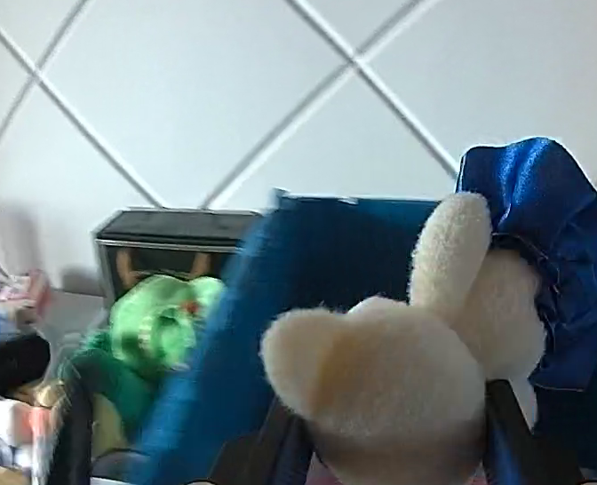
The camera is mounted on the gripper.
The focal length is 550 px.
Is the point at (257, 258) nearer to the point the photo was taken from than the point at (202, 178)?
yep
camera distance: the point at (362, 169) less than the point at (5, 172)?
yep
Estimate the camera's range to the point at (43, 6). Give it in centimetres.
roughly 85.2 centimeters
Compute the depth of the point at (175, 189) in camera coordinates. Give it in centimetres.
roughly 94.2 centimeters
